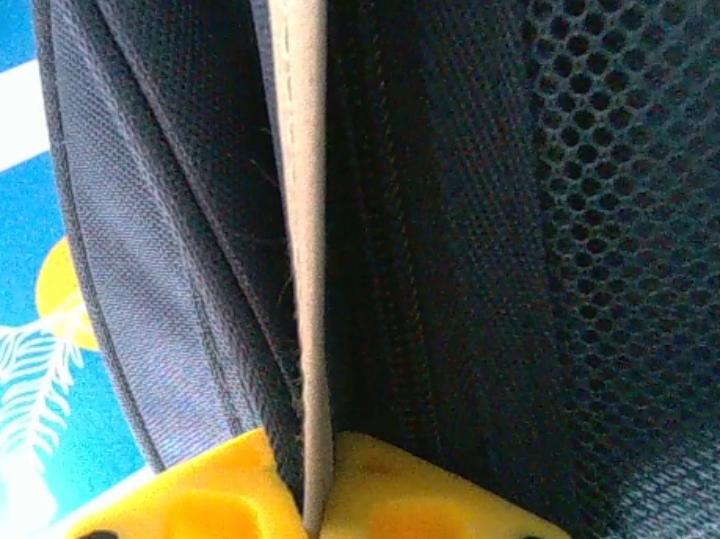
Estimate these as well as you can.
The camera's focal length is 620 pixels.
How far back from the lens is the student bag near x=438, y=179 in millimetres?

88 mm

depth check: point x=29, y=265 beyond point x=168, y=184?

yes

please estimate depth for point x=476, y=118
In millimetres, please.

83 mm

camera to point x=157, y=132 distance pls
In millimetres, please.

81 mm

